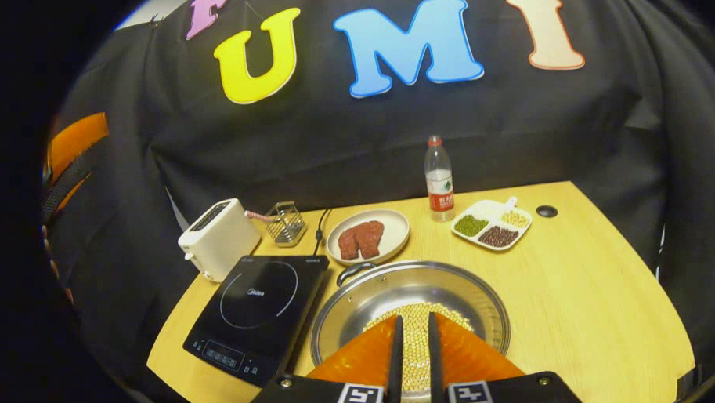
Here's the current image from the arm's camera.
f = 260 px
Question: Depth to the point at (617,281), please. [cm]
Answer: The point at (617,281) appears at a camera distance of 24.1 cm.

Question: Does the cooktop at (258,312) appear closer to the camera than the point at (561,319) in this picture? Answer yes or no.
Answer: No.

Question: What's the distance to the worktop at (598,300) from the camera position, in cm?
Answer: The distance between the lens and the worktop at (598,300) is 23.7 cm.

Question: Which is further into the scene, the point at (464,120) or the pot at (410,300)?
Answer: Comparing how far the point at (464,120) and the pot at (410,300) are from the camera, the farther is the point at (464,120).

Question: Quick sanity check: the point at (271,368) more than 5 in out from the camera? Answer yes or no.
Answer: Yes.

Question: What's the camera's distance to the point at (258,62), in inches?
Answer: The point at (258,62) has a depth from the camera of 23.2 in.

